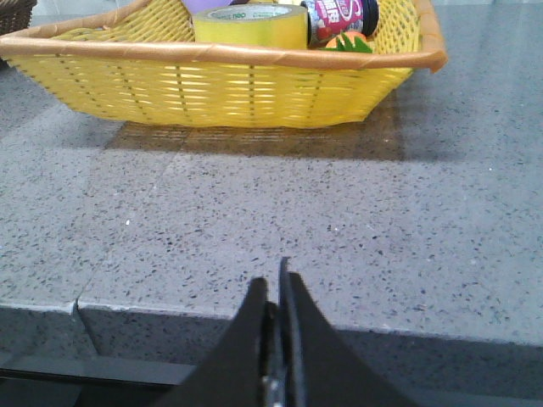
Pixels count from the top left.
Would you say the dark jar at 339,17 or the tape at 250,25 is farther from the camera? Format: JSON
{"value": "dark jar"}

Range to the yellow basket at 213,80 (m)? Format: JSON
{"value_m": 0.265}

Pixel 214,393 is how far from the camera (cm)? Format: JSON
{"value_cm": 6.5}

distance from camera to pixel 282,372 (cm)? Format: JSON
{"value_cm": 10.3}

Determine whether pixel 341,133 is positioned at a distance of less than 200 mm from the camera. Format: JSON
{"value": false}

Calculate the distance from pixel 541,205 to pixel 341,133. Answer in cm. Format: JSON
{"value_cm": 13.7}

